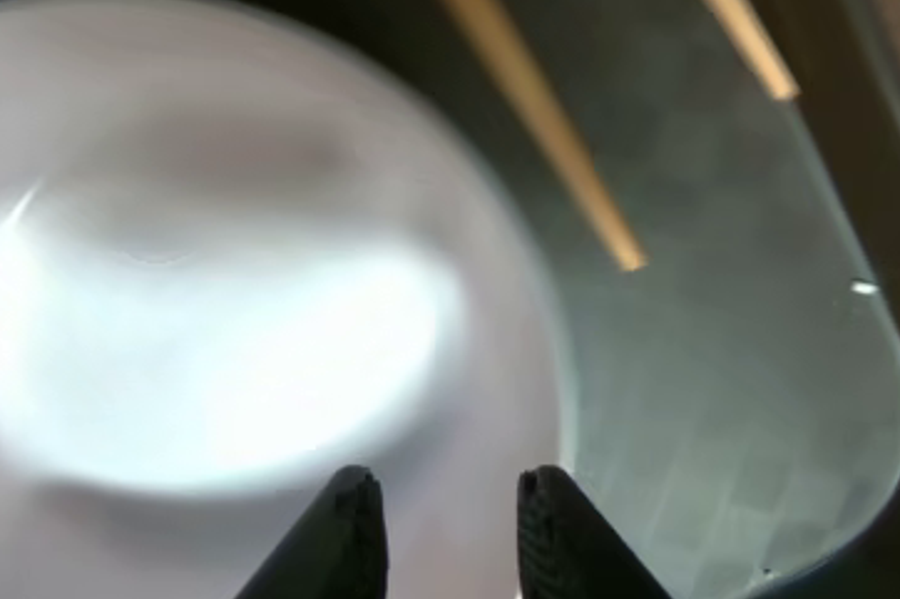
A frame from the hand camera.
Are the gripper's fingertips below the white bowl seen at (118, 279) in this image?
yes

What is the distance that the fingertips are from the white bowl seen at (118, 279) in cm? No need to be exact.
roughly 9 centimeters

